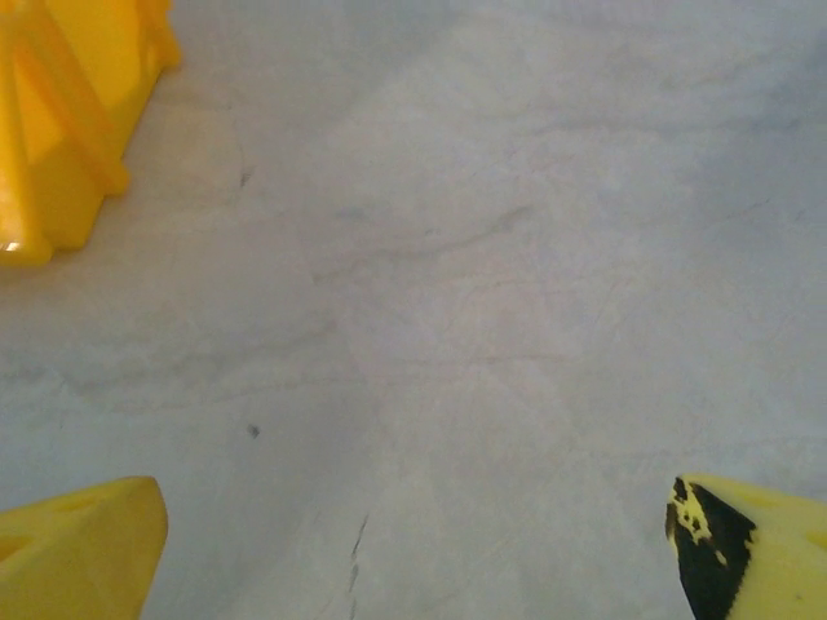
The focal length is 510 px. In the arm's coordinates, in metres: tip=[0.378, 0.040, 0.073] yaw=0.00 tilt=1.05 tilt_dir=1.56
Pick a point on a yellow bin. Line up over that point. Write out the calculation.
Yellow bin: pixel (52, 116)
Spot straight below the gripper: (411, 555)
Gap right in the picture ≈ -0.125 m
Gap up in the picture ≈ 0.131 m
Picture right, in the arm's axes = (cos(yaw), sin(yaw)) = (cos(0.00), sin(0.00)) = (1.000, 0.000)
Picture up, in the arm's axes = (-sin(yaw), cos(yaw)) = (0.000, 1.000)
Move = gap right · picture right + gap up · picture up = -0.125 · (1.000, 0.000) + 0.131 · (0.000, 1.000) = (-0.125, 0.131) m
Target = tip + move = (0.378, 0.040) + (-0.125, 0.131) = (0.253, 0.171) m
Length of the move = √((-0.125)² + 0.131²) = 0.181 m
Lined up to begin with (within 0.02 m)? 0.181 ≥ 0.02, so no
